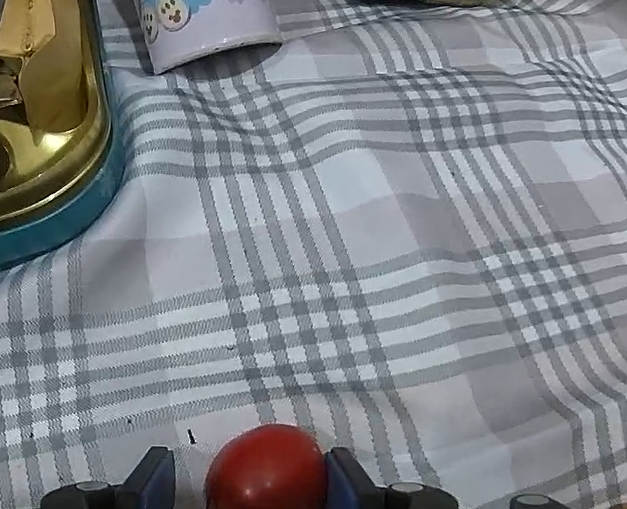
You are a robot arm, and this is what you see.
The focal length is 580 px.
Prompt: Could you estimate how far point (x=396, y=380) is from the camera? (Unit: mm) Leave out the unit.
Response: 189

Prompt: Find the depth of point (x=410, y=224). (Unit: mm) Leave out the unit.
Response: 220

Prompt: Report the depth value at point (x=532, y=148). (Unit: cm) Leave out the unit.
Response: 25.9

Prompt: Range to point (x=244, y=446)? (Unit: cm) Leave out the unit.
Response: 14.6

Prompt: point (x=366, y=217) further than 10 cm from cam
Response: Yes

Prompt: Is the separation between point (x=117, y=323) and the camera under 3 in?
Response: No

